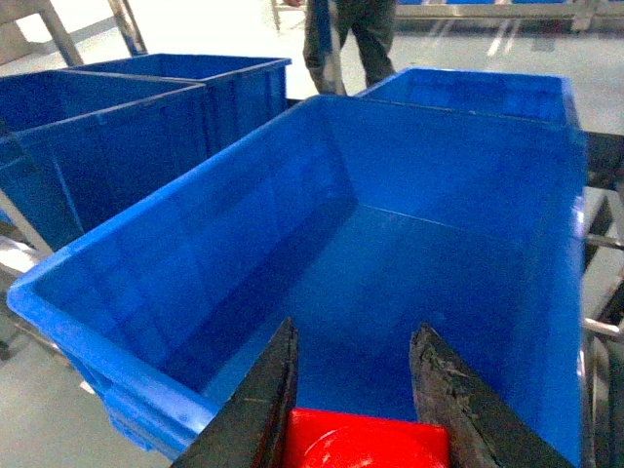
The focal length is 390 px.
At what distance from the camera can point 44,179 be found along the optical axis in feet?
1.74

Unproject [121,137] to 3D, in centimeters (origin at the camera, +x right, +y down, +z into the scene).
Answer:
(-30.8, -16.5, 60.9)

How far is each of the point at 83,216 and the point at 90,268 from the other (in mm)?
363

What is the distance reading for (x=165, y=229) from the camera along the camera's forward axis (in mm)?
344

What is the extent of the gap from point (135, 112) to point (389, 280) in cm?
47.2

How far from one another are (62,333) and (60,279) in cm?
6.3

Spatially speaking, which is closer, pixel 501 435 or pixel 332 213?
pixel 501 435

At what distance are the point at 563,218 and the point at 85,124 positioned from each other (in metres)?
0.60

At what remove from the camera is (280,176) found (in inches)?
19.56

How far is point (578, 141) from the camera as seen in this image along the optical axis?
0.40 meters

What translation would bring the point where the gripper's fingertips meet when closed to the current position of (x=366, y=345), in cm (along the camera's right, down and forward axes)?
(4.1, 8.4, 30.8)

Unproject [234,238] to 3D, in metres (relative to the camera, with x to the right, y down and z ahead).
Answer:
(-0.095, -0.006, 0.443)

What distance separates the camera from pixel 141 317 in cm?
34.3

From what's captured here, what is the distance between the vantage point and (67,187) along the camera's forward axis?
1.832 feet

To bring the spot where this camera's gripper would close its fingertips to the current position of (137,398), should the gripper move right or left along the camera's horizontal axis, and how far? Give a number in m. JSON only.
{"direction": "left", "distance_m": 0.099}

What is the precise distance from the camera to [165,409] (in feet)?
0.60

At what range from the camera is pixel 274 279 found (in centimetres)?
48.7

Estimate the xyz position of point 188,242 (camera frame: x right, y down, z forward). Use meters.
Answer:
(-0.124, -0.001, 0.376)

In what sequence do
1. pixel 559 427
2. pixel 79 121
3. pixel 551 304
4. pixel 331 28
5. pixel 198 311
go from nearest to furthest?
pixel 559 427, pixel 551 304, pixel 198 311, pixel 79 121, pixel 331 28

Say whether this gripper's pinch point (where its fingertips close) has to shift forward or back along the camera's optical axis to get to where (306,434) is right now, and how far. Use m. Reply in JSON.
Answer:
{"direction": "back", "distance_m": 0.028}

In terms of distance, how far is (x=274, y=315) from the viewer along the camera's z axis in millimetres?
439

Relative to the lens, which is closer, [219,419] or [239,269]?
[219,419]

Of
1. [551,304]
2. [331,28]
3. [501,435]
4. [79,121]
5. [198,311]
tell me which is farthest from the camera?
[331,28]

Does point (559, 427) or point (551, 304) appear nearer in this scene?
point (559, 427)

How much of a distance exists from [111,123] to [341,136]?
34.6 centimetres

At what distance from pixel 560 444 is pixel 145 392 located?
18.8cm

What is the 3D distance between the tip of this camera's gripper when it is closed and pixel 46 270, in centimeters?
25.1
